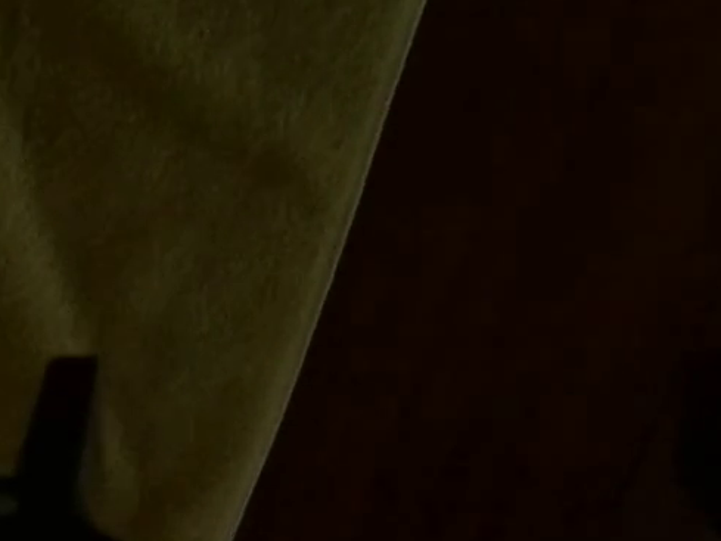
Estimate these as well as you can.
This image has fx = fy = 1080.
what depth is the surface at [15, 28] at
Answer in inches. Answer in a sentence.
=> The range from the camera to the surface at [15, 28] is 16.3 inches.
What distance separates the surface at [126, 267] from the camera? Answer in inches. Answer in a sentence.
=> The depth of the surface at [126, 267] is 18.4 inches.
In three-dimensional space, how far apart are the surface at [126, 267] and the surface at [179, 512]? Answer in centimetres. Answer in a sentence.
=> Measured in 3D, the distance from the surface at [126, 267] to the surface at [179, 512] is 13.1 centimetres.
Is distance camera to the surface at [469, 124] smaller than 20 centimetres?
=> no
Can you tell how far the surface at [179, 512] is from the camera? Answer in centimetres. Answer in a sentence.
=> Looking through the camera, the surface at [179, 512] is about 52.0 centimetres away.
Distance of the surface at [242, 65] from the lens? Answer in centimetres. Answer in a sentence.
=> Looking through the camera, the surface at [242, 65] is about 43.1 centimetres away.
